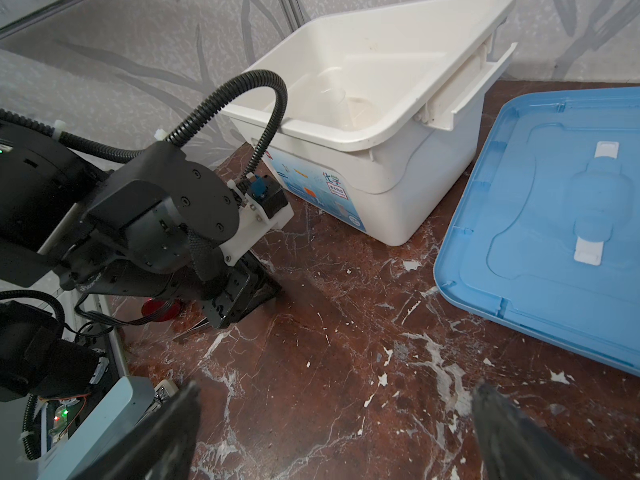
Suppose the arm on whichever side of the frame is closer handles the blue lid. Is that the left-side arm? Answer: no
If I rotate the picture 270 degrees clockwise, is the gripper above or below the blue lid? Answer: below
